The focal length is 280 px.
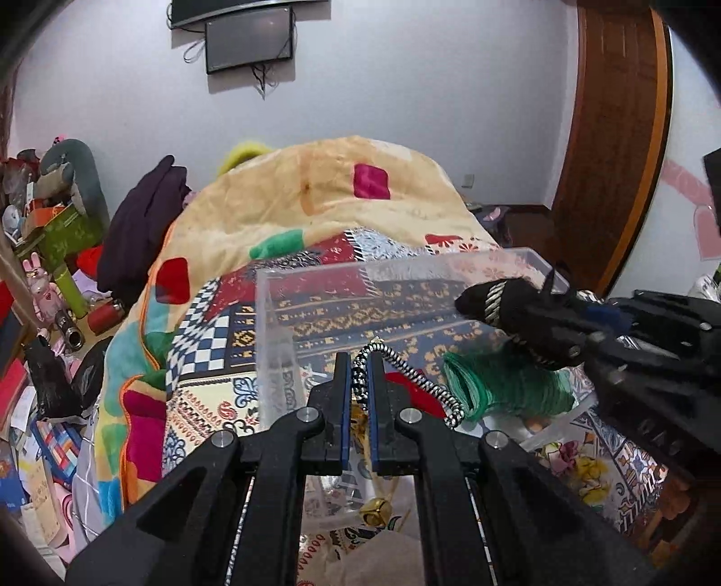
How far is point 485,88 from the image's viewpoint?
3.880 ft

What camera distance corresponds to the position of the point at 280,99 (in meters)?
1.042

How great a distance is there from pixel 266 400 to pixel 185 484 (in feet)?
0.214

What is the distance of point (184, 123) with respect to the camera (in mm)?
954

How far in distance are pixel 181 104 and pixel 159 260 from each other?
1.034 metres

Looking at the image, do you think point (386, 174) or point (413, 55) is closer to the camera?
point (386, 174)

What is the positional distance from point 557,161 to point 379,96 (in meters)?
1.499

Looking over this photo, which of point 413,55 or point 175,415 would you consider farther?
point 413,55

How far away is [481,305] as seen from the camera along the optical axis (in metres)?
0.150

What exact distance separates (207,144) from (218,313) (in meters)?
1.253

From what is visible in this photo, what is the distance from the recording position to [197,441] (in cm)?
15.3

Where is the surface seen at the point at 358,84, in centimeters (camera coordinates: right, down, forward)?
(-1.2, -100.9, 107.9)

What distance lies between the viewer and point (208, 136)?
1045 mm

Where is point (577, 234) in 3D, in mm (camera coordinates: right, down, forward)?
(1615, -424, 1577)

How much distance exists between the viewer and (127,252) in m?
0.478

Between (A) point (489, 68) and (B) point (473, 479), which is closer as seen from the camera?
(B) point (473, 479)

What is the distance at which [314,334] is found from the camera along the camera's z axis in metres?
0.240

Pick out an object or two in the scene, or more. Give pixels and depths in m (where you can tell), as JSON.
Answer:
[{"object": "patchwork bedspread", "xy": [234, 293], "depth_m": 0.310}, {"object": "dark wall-mounted screen", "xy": [249, 40]}, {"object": "clear plastic bin", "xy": [270, 315]}, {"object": "heaped yellow blanket", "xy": [316, 194], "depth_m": 0.551}, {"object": "small gold bell", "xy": [372, 510]}, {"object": "green fabric roll", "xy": [509, 387], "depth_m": 0.176}]
